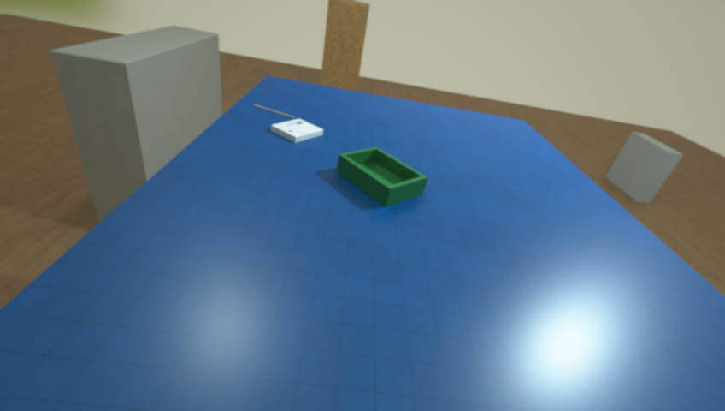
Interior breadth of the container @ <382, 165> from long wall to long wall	0.06 m
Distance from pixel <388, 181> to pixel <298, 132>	0.17 m
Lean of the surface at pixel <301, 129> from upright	89°
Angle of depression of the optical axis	32°
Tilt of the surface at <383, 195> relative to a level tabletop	89°
